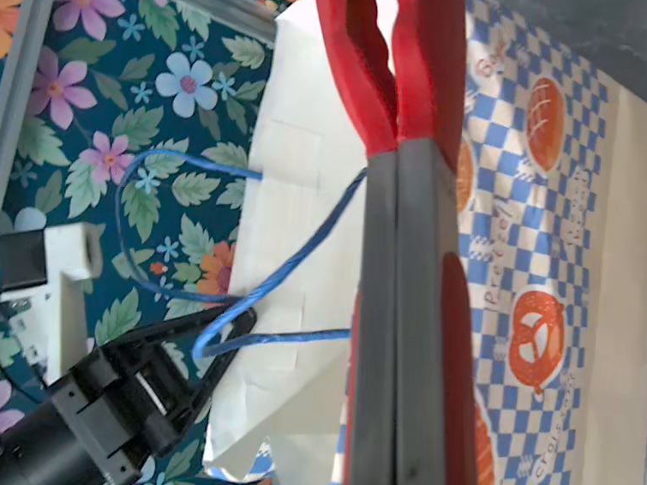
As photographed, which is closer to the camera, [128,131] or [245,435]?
[245,435]

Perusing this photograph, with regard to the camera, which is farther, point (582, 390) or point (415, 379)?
point (582, 390)

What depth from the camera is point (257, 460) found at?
0.371 metres

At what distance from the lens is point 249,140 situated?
3.056 ft

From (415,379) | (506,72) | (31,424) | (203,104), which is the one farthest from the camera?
(203,104)

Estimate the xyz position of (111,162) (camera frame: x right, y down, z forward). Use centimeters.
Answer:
(-27.8, -10.5, 82.2)

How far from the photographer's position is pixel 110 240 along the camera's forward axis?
0.816 metres

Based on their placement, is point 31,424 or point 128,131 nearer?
point 31,424

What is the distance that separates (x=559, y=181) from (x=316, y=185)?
0.154 m

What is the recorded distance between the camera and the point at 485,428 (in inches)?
11.52

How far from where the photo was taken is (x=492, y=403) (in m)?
0.296

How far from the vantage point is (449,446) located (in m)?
0.077

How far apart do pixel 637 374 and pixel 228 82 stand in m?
0.717

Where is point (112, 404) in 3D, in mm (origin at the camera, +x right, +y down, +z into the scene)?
(-105, 77, 323)

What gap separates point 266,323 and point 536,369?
0.539 ft

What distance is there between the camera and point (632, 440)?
38.9cm

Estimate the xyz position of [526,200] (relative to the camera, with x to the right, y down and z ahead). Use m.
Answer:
(0.113, -0.022, 0.305)

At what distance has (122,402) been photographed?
0.329m

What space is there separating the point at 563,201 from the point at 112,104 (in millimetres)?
674

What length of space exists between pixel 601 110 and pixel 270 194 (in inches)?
8.73

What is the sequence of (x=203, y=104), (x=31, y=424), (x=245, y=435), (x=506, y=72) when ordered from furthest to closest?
(x=203, y=104)
(x=245, y=435)
(x=31, y=424)
(x=506, y=72)

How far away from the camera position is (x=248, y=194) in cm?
37.9

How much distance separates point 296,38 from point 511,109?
15.8cm
